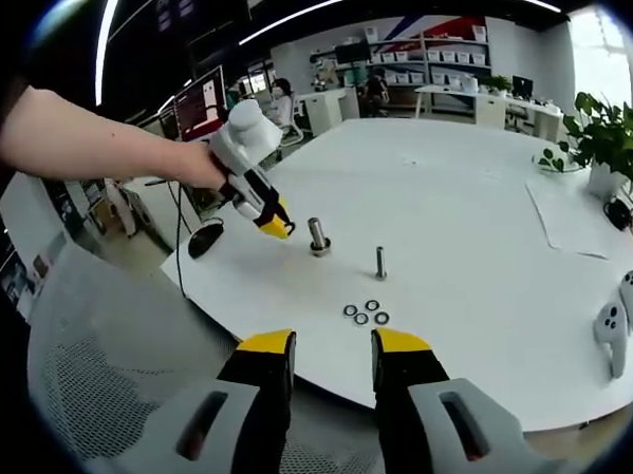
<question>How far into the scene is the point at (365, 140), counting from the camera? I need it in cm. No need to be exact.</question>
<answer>about 80 cm</answer>
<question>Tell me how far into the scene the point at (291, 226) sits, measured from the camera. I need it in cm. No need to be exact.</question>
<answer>about 36 cm</answer>
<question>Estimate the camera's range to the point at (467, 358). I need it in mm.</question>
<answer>about 190 mm</answer>
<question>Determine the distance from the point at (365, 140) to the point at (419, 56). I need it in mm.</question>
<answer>about 4969 mm</answer>
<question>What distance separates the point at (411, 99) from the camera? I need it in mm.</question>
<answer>about 4164 mm</answer>
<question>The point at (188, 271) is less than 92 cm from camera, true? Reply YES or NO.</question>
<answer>YES</answer>
